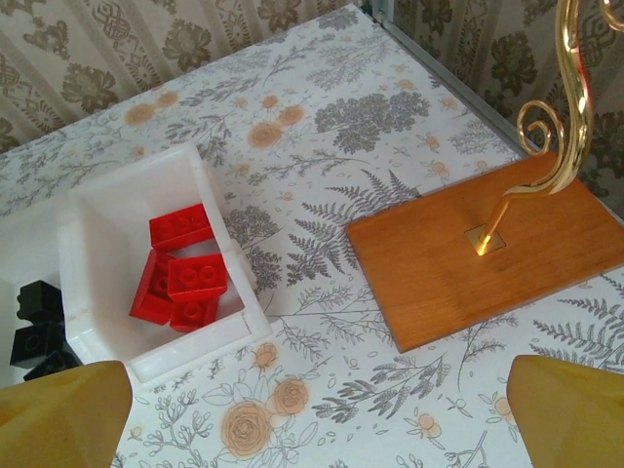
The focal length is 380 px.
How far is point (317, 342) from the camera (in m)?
0.318
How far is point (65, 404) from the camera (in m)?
0.072
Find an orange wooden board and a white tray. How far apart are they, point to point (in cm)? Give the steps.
Orange wooden board: at (434, 288), depth ≈ 31.0 cm
White tray: at (81, 241), depth ≈ 30.5 cm
Gap across the image ≈ 28.9 cm
Depth gap = 31.0 - 30.5 = 0.5 cm
Distance = √(gap across the image² + depth gap²) = √(28.9² + 0.5²) = 28.9 cm
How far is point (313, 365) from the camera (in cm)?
31.0
